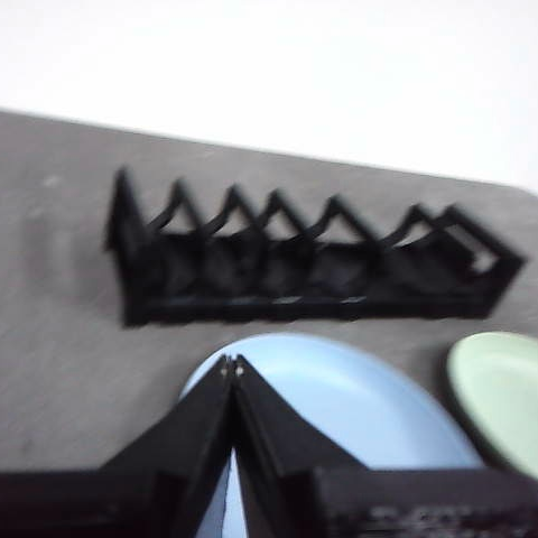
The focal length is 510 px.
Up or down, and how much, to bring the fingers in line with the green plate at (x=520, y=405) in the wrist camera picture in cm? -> Approximately 19.0cm down.
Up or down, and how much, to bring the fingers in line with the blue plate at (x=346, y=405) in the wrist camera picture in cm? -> Approximately 15.6cm down.
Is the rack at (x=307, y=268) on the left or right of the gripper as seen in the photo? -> It's right for the rack at (x=307, y=268).
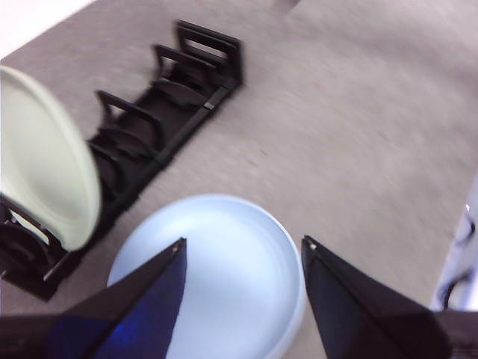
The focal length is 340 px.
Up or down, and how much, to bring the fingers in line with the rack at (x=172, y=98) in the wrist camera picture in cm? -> Approximately 0.7cm up.
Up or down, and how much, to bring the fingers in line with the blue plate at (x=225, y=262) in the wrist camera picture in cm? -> Approximately 14.8cm down.
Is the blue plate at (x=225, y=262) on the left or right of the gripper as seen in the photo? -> It's left for the blue plate at (x=225, y=262).
